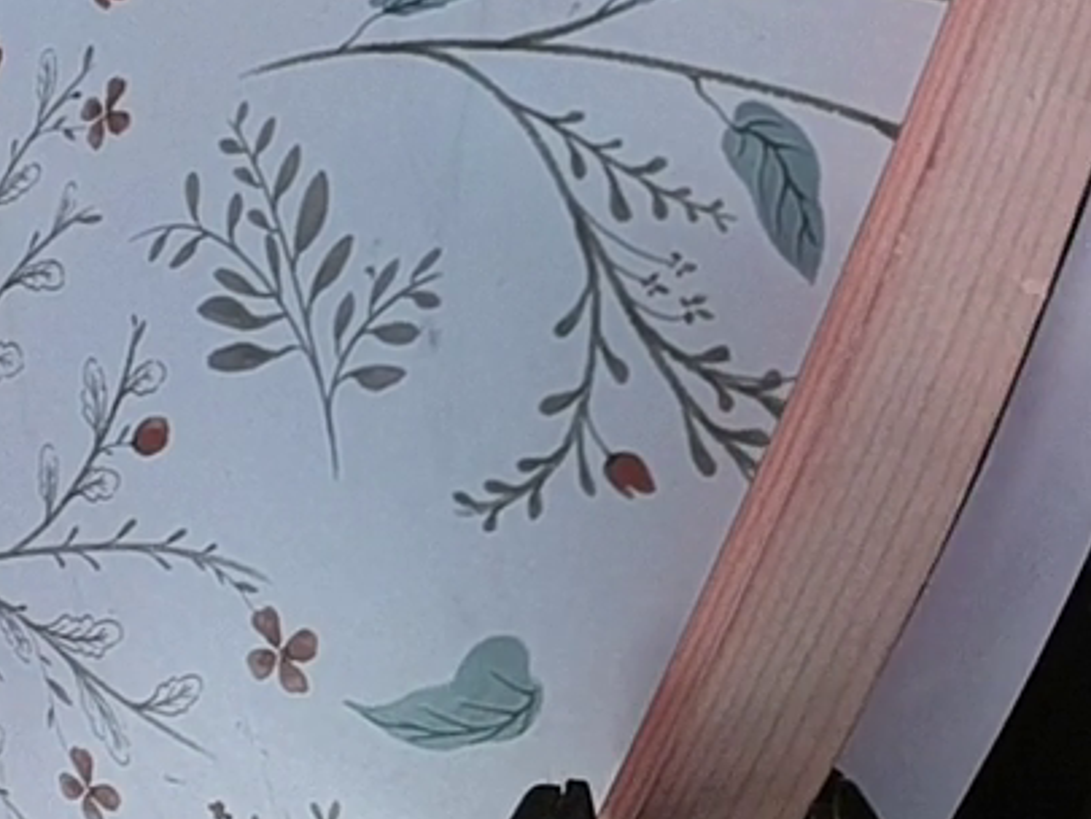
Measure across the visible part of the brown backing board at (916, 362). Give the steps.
Real size: about 2.0 cm
Edges: (823, 324), (1002, 398)
Size in the image = sqrt((1002 - 823)^2 + (398 - 324)^2) = 194 px
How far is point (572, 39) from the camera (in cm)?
11.7
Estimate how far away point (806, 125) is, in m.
0.111
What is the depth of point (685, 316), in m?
0.112
